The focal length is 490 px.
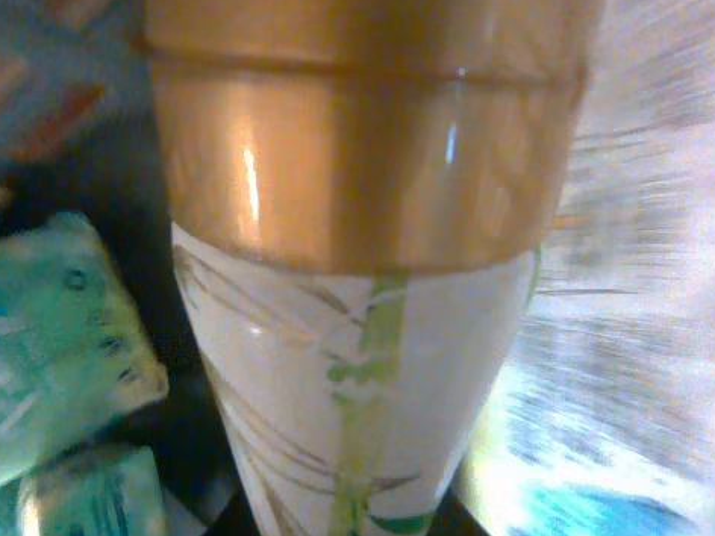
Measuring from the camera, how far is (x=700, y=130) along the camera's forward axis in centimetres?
9.5

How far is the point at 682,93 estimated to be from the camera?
9.3 cm

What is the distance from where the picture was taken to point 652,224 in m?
0.10

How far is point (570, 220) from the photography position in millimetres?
106

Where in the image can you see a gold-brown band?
(365, 176)

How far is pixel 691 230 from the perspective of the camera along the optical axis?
0.10 m

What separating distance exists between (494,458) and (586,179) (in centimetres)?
7.3

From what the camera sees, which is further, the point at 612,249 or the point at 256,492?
the point at 612,249

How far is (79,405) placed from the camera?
11.0 centimetres

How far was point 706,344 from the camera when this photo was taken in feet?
0.35

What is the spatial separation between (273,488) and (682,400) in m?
0.09

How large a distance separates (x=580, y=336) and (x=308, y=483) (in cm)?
7.4

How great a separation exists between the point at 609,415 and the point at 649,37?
8.1 centimetres

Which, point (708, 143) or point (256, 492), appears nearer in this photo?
point (256, 492)

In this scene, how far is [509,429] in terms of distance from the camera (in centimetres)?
12.4

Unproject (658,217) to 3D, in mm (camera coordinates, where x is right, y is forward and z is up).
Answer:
(62, 102, 11)

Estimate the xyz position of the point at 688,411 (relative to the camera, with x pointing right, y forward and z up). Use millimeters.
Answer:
(74, 110, -32)

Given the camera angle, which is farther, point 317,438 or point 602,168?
point 602,168
